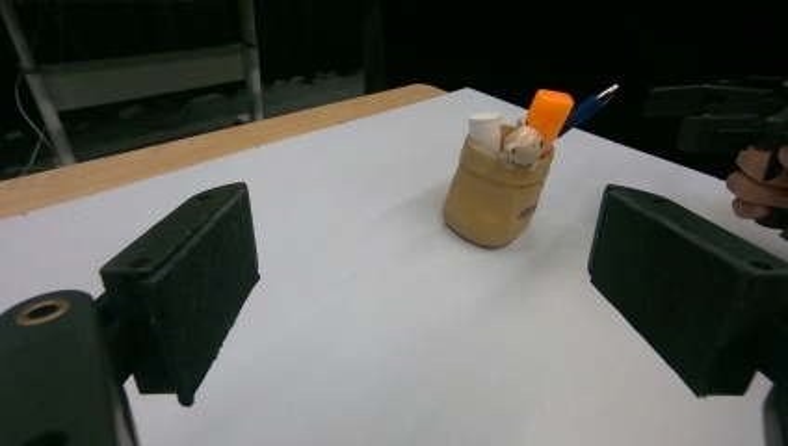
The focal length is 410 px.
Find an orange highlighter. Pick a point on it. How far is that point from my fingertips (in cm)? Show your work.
Where the fingertips would meet: at (411, 205), depth ≈ 10.8 cm
Orange highlighter: at (551, 104), depth ≈ 28.2 cm
Forward = object depth - fingertip depth = 28.2 - 10.8 = 17.4 cm
Right of the fingertips ≈ 10.5 cm
Down from the fingertips ≈ -7.8 cm
Straight-line distance = sqrt(forward^2 + right^2 + down^2) = sqrt(17.4^2 + 10.5^2 + (-7.8)^2) = 21.8 cm
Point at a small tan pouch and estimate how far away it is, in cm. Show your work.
Position in the image: (497, 188)
Edges: (455, 176), (536, 203)
Size in pixels = sqrt((536 - 455)^2 + (203 - 176)^2) = 85 px
Real size ≈ 6.8 cm
Depth = focal length * real size / size in pixels = 410 * 6.8 / 85 = 32.8 cm
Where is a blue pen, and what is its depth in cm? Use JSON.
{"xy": [595, 103], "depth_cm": 30.7}
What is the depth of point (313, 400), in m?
0.215
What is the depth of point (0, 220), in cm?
29.7
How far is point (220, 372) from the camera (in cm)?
22.1
